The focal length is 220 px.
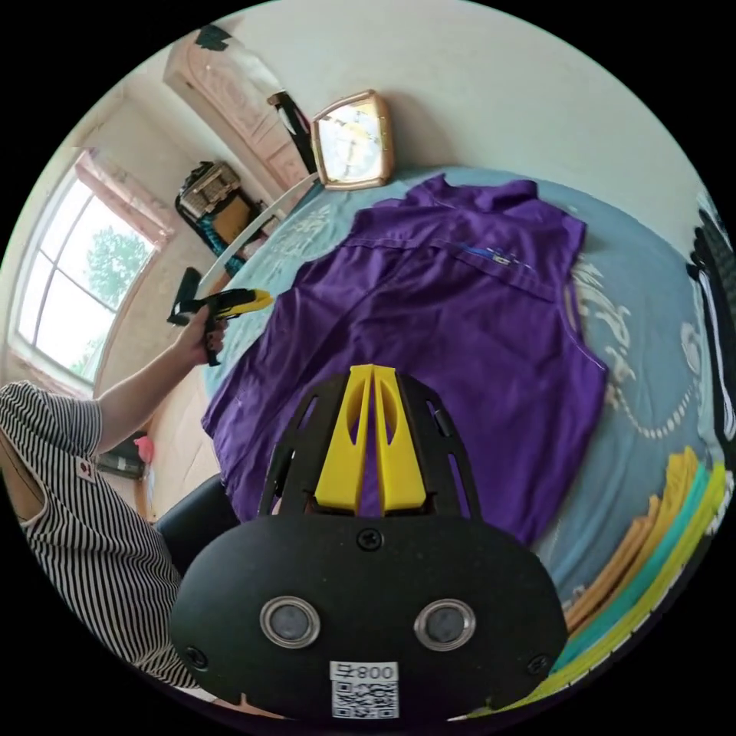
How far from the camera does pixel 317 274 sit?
0.530 meters

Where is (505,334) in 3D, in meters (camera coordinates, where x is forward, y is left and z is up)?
(0.296, -0.206, 0.061)

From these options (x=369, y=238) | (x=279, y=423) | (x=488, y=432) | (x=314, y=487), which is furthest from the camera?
(x=369, y=238)

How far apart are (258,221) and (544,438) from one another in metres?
1.272

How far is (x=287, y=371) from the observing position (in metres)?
0.405

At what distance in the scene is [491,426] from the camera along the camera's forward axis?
0.259 m

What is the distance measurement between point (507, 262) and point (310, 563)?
1.525 ft

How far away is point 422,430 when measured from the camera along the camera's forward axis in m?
0.082

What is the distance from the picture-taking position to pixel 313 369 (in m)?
0.379

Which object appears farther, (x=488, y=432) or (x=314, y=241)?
(x=314, y=241)

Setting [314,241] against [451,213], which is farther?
[314,241]

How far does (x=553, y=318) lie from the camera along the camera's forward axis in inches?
10.59

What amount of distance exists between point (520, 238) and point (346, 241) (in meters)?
0.444

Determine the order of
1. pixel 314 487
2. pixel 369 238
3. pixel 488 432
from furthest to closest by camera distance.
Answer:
pixel 369 238 > pixel 488 432 > pixel 314 487

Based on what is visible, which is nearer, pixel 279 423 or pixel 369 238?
pixel 279 423

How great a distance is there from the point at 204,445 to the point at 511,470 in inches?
90.55

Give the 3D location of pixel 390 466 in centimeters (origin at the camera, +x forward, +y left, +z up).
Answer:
(7.0, -0.6, -3.1)

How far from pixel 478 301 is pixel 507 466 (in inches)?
10.31

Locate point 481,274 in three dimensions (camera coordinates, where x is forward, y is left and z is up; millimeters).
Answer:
(343, -199, 183)

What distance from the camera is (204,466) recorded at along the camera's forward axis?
149.7 cm

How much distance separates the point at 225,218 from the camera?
1687 mm

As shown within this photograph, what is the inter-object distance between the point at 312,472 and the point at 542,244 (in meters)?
0.510

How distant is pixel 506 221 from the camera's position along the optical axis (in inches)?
13.53
